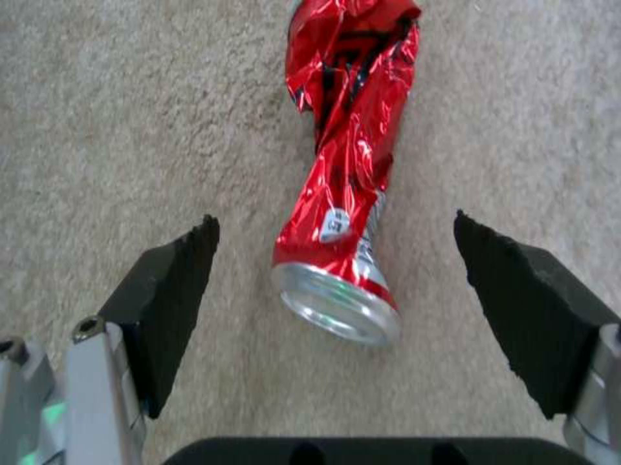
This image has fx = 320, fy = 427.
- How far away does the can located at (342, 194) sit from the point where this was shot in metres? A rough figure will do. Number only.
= 0.13
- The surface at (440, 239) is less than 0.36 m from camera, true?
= yep
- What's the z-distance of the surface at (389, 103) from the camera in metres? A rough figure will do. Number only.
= 0.14
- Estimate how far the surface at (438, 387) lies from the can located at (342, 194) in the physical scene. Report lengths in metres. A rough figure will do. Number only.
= 0.08
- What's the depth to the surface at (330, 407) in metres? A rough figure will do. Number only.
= 0.16
